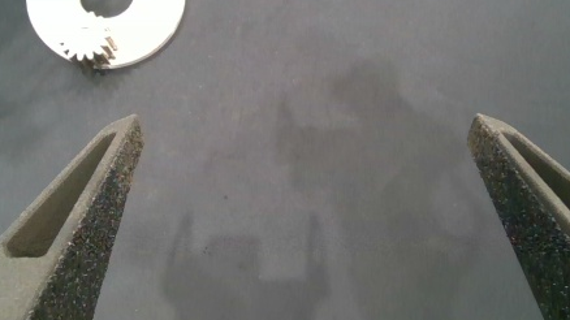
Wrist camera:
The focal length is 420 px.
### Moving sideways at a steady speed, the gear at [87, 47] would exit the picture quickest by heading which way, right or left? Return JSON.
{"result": "left"}

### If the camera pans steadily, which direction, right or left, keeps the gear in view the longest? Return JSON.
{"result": "left"}

